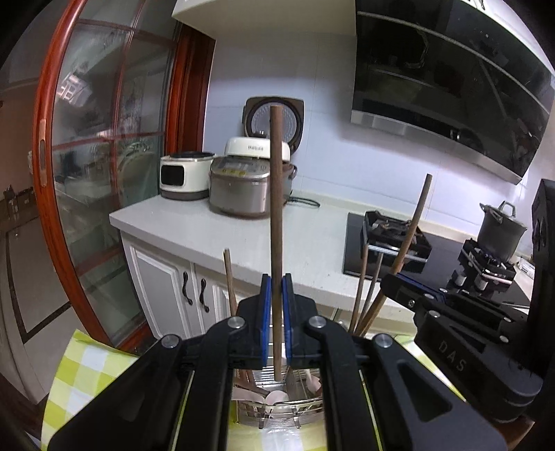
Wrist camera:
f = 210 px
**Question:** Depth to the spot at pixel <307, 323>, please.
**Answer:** Estimated at 7.9 centimetres.

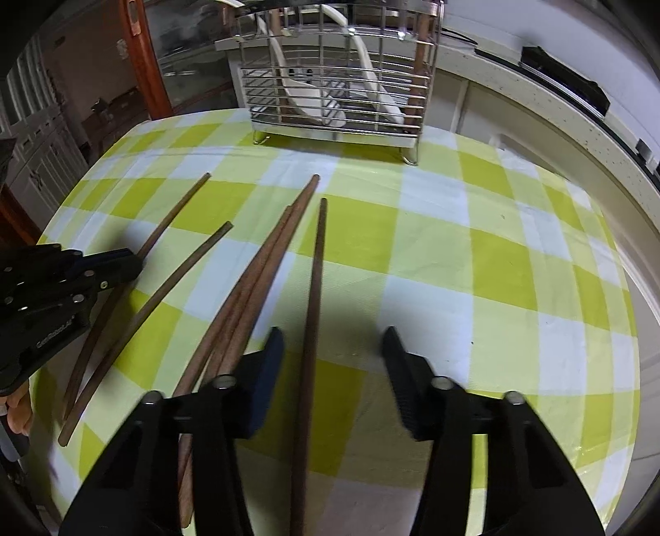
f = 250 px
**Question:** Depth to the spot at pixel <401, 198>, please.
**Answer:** Estimated at 18.2 centimetres.

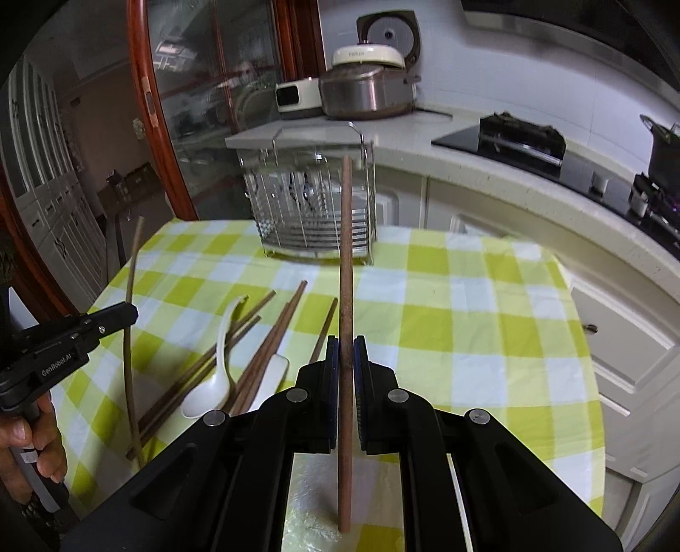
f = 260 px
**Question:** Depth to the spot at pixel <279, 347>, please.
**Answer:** Estimated at 26.4 centimetres.

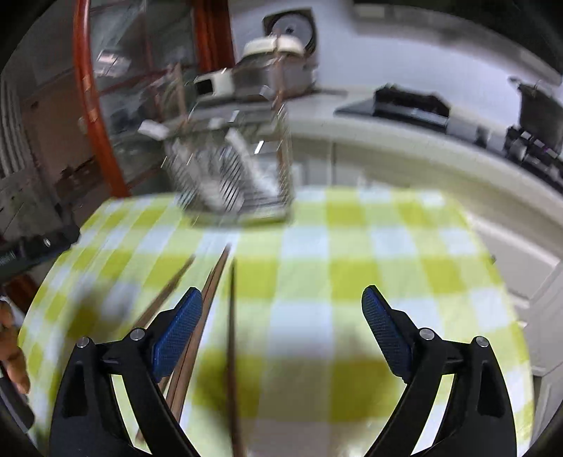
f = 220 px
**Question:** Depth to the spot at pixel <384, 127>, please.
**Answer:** Estimated at 32.1 centimetres.

